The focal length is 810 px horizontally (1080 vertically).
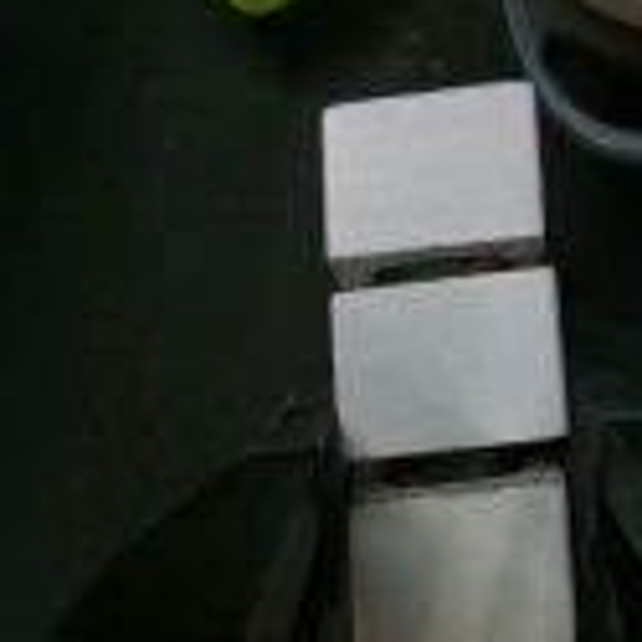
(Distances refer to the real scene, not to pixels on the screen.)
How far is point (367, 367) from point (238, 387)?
3.06 inches

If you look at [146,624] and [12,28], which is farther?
[12,28]

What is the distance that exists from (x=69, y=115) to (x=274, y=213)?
6.8 cm

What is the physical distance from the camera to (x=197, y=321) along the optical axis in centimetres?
20.8

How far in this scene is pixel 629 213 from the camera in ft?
0.578

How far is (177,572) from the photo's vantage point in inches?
3.38

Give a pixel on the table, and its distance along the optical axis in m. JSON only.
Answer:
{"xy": [64, 326], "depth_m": 0.224}

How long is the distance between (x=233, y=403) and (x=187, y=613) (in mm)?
123

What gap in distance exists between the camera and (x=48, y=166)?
232mm

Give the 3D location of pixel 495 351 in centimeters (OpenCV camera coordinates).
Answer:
(2.7, 0.4, 12.4)

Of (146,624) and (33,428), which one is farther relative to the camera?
(33,428)

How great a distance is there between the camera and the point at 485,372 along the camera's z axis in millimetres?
124

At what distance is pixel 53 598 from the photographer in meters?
0.214

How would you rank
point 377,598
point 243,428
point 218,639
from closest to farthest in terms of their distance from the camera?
point 218,639 < point 377,598 < point 243,428

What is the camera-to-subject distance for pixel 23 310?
0.754 ft

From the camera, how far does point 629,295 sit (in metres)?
0.175

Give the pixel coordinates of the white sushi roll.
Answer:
[439,274]

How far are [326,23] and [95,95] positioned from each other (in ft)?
0.225

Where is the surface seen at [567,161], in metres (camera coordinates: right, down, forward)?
(0.057, -0.028, 0.183)
